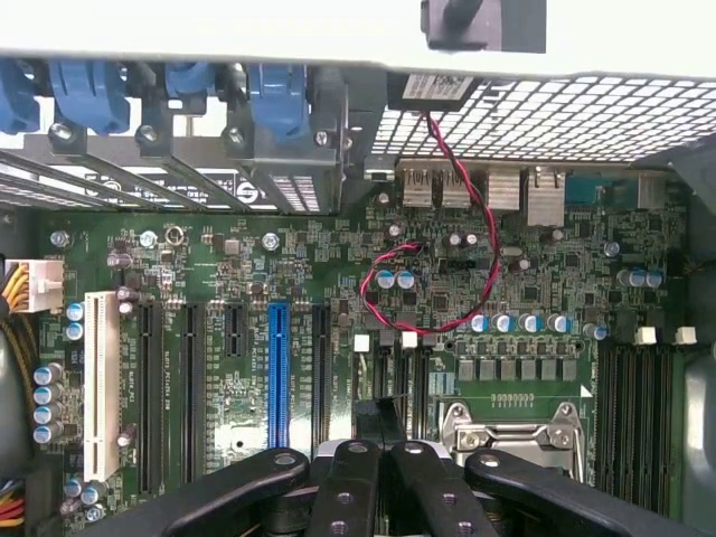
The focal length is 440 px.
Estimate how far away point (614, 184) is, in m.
0.210
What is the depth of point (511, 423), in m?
0.218
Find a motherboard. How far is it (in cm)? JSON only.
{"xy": [337, 280], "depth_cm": 21.6}
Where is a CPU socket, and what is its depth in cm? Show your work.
Location: (510, 430)
Opposite edges: (445, 423), (585, 443)
Apparent size = √((585 - 445)² + (443 - 423)²) = 141 px
Real size ≈ 7.3 cm
Depth = focal length × real size / apparent size = 440 × 7.3 / 141 = 22.8 cm
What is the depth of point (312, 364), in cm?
21.4
